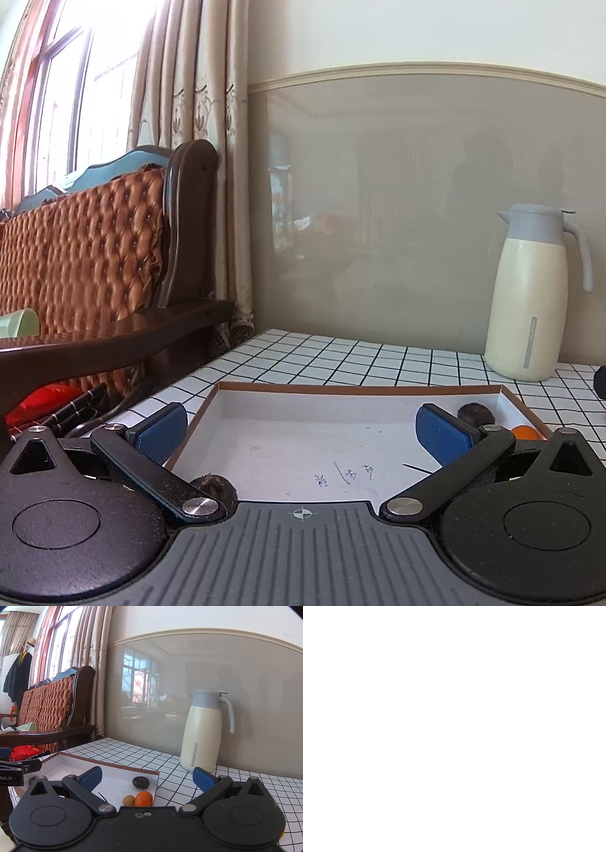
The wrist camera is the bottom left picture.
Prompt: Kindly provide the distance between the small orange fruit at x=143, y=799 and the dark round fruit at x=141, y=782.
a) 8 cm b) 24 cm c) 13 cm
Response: a

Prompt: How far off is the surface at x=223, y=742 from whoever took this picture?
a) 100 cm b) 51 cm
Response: b

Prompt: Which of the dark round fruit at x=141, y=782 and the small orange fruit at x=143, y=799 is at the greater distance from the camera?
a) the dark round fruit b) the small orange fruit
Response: a

